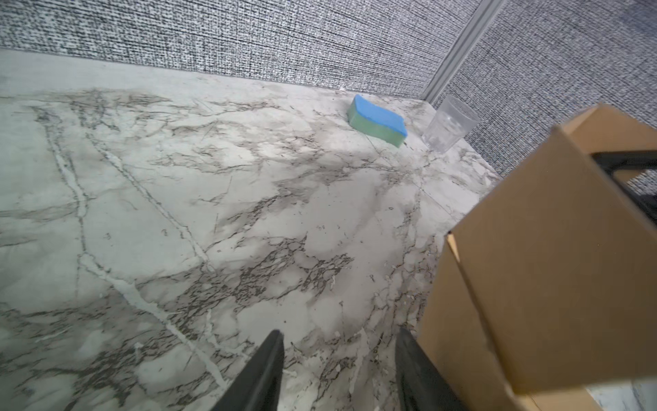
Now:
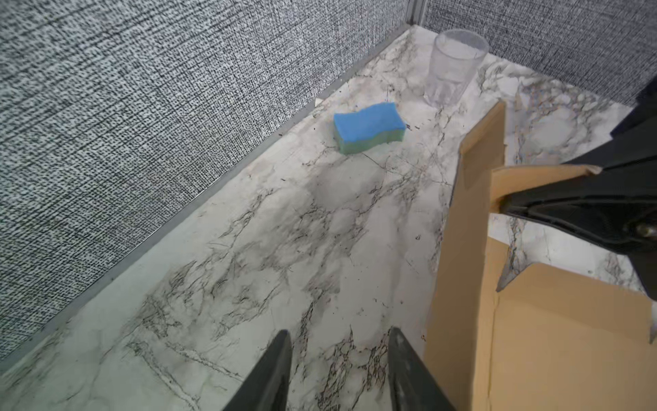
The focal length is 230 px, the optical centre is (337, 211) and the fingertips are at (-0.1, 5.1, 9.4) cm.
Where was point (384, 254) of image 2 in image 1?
[359, 202]
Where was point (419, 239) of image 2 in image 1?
[391, 209]
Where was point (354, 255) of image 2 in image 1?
[332, 187]
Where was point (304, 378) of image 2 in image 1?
[237, 247]
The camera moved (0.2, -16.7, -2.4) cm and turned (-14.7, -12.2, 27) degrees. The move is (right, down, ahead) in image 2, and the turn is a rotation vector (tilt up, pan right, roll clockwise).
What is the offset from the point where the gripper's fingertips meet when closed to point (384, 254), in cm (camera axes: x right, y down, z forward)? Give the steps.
In image 1: (359, 202)
Lens distortion: small
Corrected for the turn = (359, 202) rotated by (14.7, 12.2, -27) degrees = (389, 119)
Shift in y = 119 − 254 = -135 px
Pixels from centre = 119 − 211 = -92 px
Depth = (focal length × move down − pixels from centre × move ahead) / shift = (230 × (-16.7) − (-92) × (-2.4)) / (-135) = (-3841 − 220.8) / (-135) = -4061.8 / (-135) = 30.1 cm
Right of the camera ≈ 6.1 cm
Down from the camera ≈ 5.3 cm
From the fingertips = (right, down, depth) − fingertips = (6.1, 5.3, 30.1) − (-0.1, 5.1, 9.4) = (6.2, 0.2, 20.7) cm
Is that point where the fingertips would close? no
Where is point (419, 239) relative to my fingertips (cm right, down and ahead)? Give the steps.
In image 1: (391, 209)
Lens distortion: small
Corrected for the turn = (391, 209) rotated by (14.7, 12.2, -27) degrees = (426, 108)
Shift in y = 108 − 239 = -131 px
Pixels from centre = 108 − 211 = -103 px
Depth = (focal length × move down − pixels from centre × move ahead) / shift = (230 × (-16.7) − (-103) × (-2.4)) / (-131) = (-3841 − 247.2) / (-131) = -4088.2 / (-131) = 31.2 cm
Right of the camera ≈ 10.9 cm
Down from the camera ≈ 3.6 cm
From the fingertips = (right, down, depth) − fingertips = (10.9, 3.6, 31.2) − (-0.1, 5.1, 9.4) = (11.0, -1.5, 21.8) cm
Is that point where the fingertips would close? no
